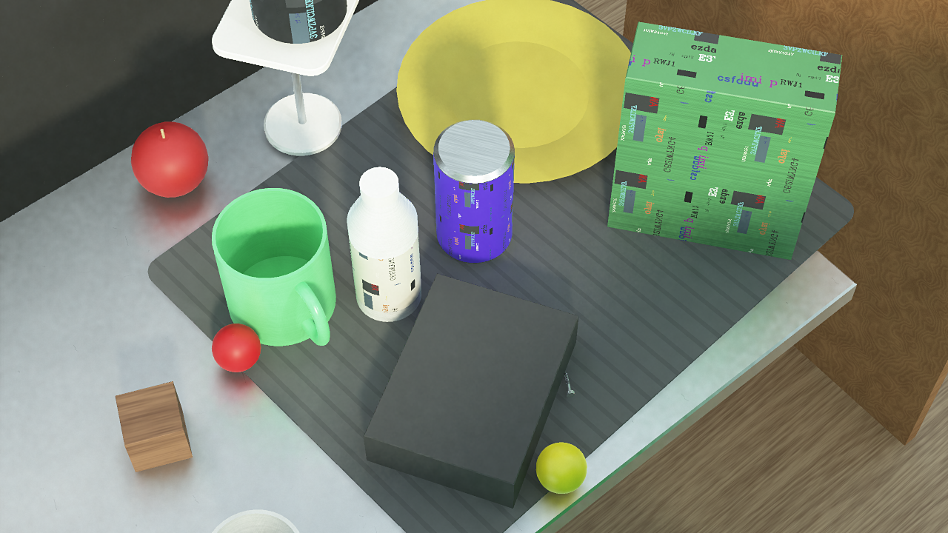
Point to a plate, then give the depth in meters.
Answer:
[520,82], 1.425 meters

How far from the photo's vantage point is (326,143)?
138.0cm

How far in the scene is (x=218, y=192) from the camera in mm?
1361

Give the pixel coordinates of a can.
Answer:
(474, 190)

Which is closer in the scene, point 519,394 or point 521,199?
point 519,394

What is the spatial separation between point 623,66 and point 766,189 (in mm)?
239

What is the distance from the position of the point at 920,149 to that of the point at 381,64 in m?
0.561

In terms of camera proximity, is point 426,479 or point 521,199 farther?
point 521,199

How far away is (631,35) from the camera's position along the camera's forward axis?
6.163ft

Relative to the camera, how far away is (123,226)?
1341 millimetres

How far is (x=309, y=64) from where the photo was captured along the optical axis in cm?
124.6

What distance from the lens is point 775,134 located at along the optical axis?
1.187 m

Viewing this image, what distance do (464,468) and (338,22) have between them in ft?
1.260

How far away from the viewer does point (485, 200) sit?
48.72 inches

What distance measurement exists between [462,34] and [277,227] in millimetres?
298

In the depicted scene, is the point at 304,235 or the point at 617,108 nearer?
the point at 304,235

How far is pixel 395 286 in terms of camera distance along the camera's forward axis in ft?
4.064

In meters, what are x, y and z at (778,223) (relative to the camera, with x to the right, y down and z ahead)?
(0.255, -0.036, 1.277)

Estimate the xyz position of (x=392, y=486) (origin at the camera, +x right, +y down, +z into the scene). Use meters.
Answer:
(-0.064, 0.173, 1.196)
